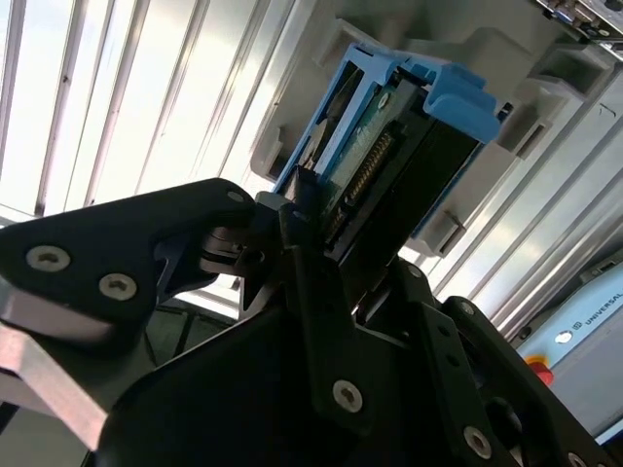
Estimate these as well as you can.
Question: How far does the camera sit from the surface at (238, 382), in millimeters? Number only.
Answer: 66

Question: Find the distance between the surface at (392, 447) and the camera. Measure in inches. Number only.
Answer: 2.7

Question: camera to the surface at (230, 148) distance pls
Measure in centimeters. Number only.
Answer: 34.2

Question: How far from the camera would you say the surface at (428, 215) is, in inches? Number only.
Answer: 4.7

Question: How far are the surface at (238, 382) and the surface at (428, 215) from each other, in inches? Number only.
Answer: 3.1

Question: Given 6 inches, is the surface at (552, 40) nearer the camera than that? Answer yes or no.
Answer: No.

